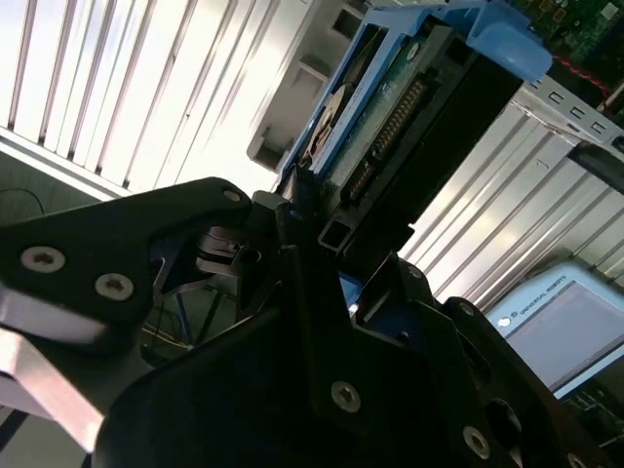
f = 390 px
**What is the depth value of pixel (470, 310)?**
0.117 metres

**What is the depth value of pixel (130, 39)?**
0.448 metres

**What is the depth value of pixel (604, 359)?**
0.605 metres

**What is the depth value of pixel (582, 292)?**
0.539 metres

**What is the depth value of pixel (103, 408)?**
0.059 metres

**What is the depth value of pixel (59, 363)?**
0.061 metres

